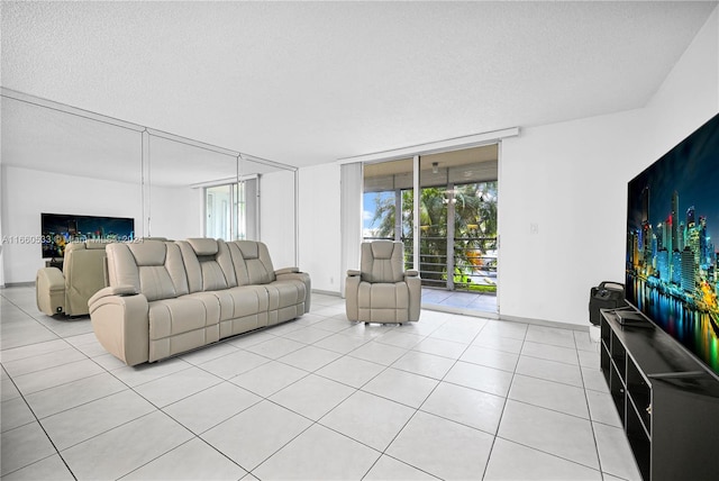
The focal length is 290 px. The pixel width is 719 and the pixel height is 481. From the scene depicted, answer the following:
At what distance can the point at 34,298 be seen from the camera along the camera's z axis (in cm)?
452

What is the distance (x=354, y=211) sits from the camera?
17.4ft

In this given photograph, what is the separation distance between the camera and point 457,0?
1.76m

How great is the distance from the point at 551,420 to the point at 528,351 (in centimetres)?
123

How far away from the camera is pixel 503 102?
3.09 metres

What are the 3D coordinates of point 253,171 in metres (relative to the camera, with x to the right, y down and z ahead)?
(-2.24, -1.46, 6.23)

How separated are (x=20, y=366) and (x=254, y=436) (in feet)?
8.02

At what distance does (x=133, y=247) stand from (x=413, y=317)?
126 inches

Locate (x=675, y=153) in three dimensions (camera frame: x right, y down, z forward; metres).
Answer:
(1.62, -0.45, 1.51)

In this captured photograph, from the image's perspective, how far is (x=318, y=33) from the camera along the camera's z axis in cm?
205

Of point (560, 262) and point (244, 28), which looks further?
point (560, 262)

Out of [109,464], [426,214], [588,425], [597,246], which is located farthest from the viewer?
[426,214]

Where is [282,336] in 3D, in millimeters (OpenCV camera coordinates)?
(-871, 1088, 3340)

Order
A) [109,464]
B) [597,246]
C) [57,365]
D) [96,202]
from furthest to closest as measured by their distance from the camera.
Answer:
[96,202] > [597,246] > [57,365] > [109,464]

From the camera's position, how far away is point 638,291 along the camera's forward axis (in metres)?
2.08

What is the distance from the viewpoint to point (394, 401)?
1.99 m

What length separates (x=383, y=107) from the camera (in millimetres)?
3232

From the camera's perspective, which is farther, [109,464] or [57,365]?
[57,365]

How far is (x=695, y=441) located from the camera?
1117 mm

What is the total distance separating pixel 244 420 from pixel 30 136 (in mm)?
4571

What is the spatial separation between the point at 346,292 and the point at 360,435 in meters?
2.18

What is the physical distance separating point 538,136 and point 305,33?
3.16 m

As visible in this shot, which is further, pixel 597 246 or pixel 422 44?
pixel 597 246
